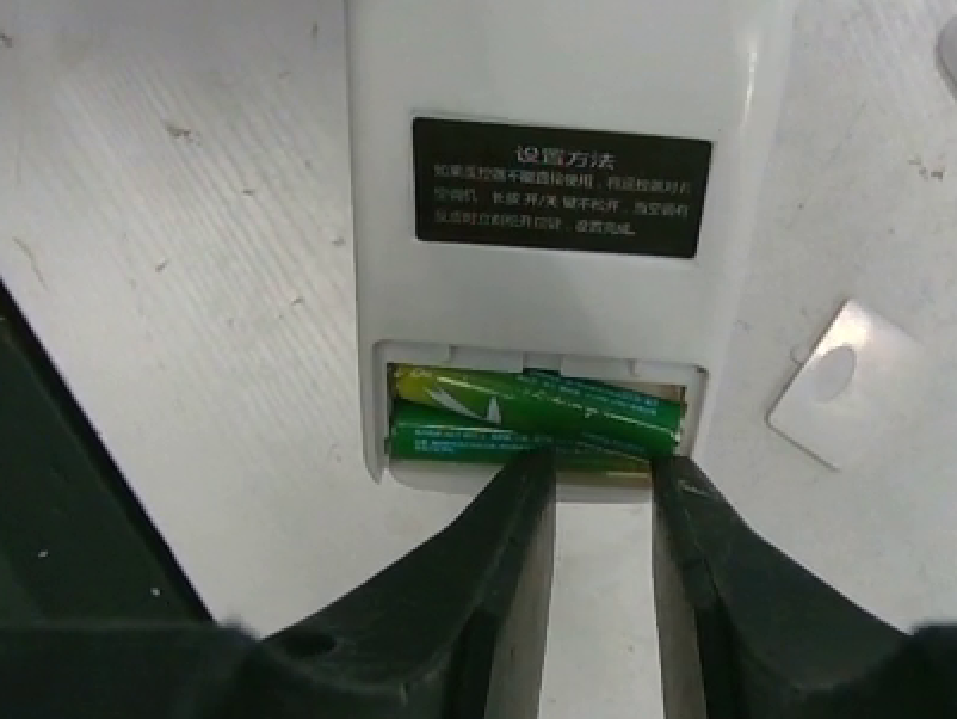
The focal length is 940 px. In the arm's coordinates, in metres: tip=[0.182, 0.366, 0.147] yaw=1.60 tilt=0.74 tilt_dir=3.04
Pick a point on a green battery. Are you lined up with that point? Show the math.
Green battery: pixel (604, 416)
Where the gripper would land if lowered straight down: (597, 467)
Gap right in the image ≈ 0.001 m
Gap up in the image ≈ 0.009 m
Image right, in the arm's axes = (cos(yaw), sin(yaw)) = (cos(1.60), sin(1.60)) = (-0.029, 1.000)
Image up, in the arm's axes = (-sin(yaw), cos(yaw)) = (-1.000, -0.029)
Move = gap right × image right + gap up × image up = 0.001 × (-0.029, 1.000) + 0.009 × (-1.000, -0.029) = (-0.009, 0.001) m
Target = tip + move = (0.182, 0.366) + (-0.009, 0.001) = (0.173, 0.367) m
Distance to move = √((-0.009)² + 0.001²) = 0.009 m
Lined up (within 0.02 m)? 0.009 < 0.02, so yes
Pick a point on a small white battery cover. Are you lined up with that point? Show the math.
Small white battery cover: pixel (857, 388)
Where the gripper would land if lowered straight down: (597, 467)
Gap right in the image ≈ 0.098 m
Gap up in the image ≈ -0.012 m (measured parallel to the ground, though from here the point appears above the landing spot)
Image right, in the arm's axes = (cos(yaw), sin(yaw)) = (cos(1.60), sin(1.60)) = (-0.029, 1.000)
Image up, in the arm's axes = (-sin(yaw), cos(yaw)) = (-1.000, -0.029)
Move = gap right × image right + gap up × image up = 0.098 × (-0.029, 1.000) + (-0.012) × (-1.000, -0.029) = (0.009, 0.098) m
Target = tip + move = (0.182, 0.366) + (0.009, 0.098) = (0.191, 0.464) m
Distance to move = √(0.009² + 0.098²) = 0.098 m
Lined up (within 0.02 m)? 0.098 ≥ 0.02, so no
